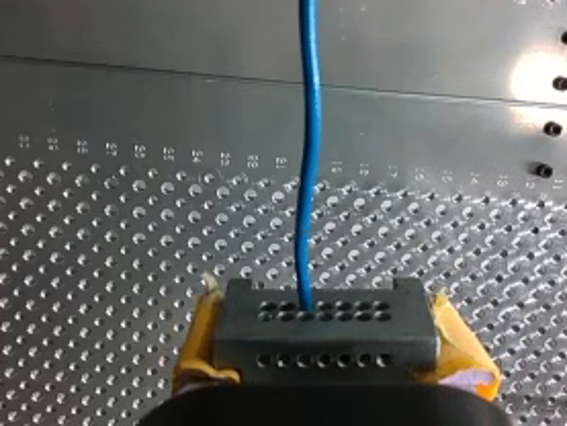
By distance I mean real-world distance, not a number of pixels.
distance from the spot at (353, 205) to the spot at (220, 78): 5 inches
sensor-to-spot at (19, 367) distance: 20 inches
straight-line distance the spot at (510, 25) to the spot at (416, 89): 3 inches
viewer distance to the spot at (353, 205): 18 inches
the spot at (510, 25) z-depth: 16 inches
